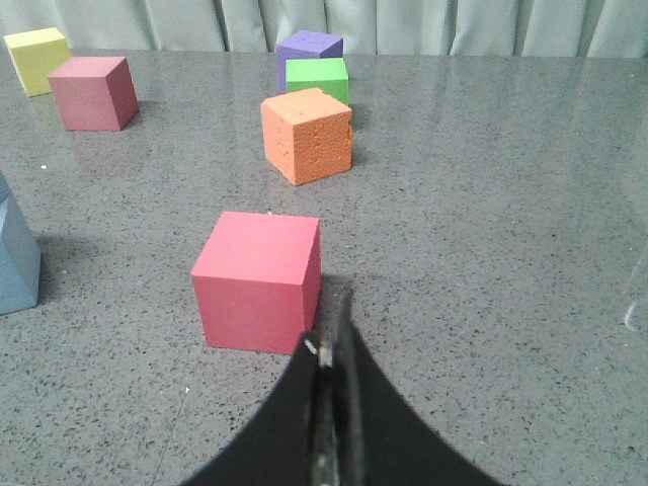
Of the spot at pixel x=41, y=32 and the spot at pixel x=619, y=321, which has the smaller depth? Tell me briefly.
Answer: The spot at pixel x=619, y=321.
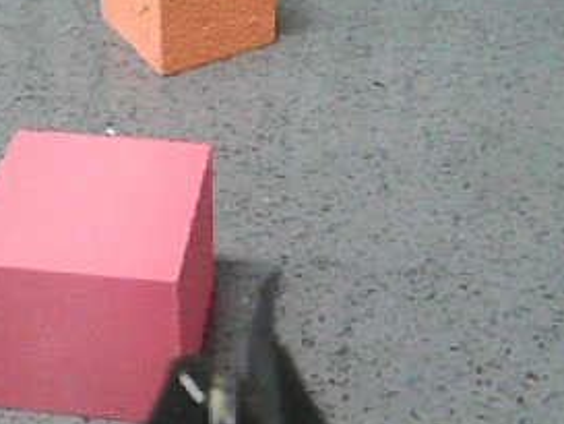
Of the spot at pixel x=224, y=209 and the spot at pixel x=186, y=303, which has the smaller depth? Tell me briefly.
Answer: The spot at pixel x=186, y=303.
